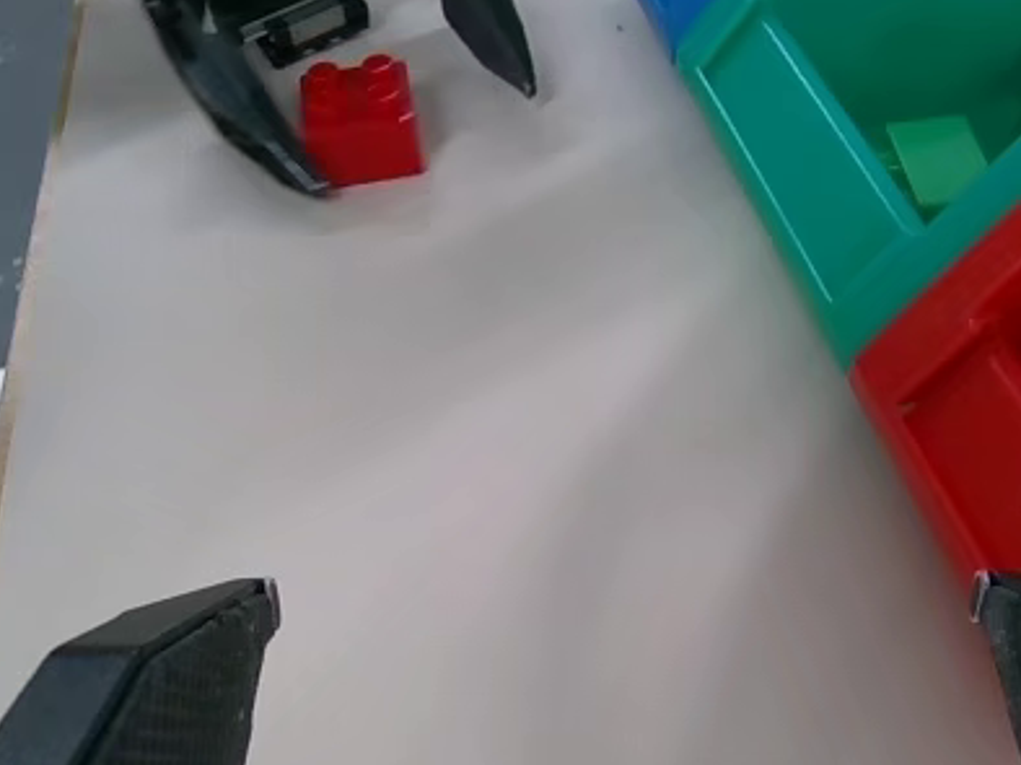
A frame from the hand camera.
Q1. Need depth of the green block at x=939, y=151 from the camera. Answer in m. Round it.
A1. 0.24 m.

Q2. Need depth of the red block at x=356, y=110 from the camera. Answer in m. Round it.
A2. 0.28 m.

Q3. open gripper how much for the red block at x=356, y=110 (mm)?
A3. 30 mm.

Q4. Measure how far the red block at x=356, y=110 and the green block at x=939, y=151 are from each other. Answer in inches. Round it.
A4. 6 in.

